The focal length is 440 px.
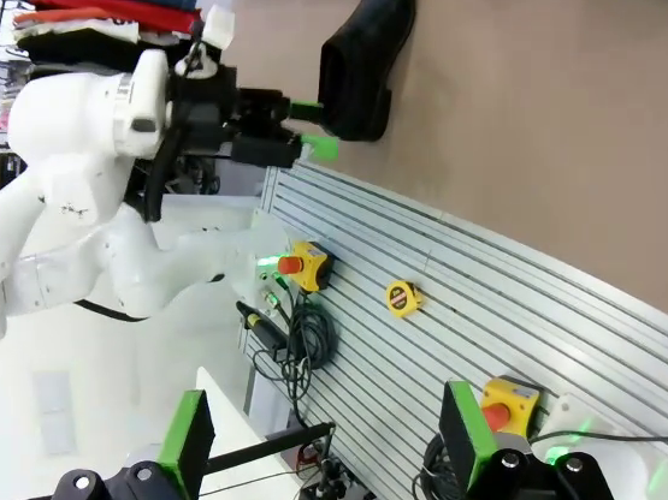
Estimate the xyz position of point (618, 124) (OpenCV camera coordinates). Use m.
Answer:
(0.274, -0.124, 0.348)

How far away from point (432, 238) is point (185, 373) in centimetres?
193.3

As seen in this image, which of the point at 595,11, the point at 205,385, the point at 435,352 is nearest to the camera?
the point at 595,11

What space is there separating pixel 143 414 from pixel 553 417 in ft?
7.19

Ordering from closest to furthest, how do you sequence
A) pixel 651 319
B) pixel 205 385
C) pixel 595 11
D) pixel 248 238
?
pixel 595 11 < pixel 651 319 < pixel 248 238 < pixel 205 385

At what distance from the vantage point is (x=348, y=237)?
2.786ft

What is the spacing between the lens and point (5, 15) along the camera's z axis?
166.8 centimetres

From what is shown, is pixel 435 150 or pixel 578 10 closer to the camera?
pixel 578 10

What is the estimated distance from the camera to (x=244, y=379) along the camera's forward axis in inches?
98.37

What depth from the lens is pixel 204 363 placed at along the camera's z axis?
2.28 metres

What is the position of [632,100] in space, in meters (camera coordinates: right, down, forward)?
(0.286, -0.146, 0.332)

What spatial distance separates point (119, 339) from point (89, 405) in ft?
1.38

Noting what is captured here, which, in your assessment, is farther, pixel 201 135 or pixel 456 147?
pixel 456 147

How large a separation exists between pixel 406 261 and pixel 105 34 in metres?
1.49

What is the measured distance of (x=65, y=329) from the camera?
1.71 metres

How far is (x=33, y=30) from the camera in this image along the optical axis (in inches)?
49.79

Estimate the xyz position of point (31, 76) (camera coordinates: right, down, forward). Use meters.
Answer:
(-1.198, -0.717, 1.355)

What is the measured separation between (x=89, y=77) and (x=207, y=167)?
9.530ft

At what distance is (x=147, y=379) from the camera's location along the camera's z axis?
2.08 meters

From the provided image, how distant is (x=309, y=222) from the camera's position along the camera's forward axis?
3.081ft

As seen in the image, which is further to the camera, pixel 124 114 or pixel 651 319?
pixel 651 319

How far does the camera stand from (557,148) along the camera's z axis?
0.40m

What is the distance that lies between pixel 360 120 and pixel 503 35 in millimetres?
210
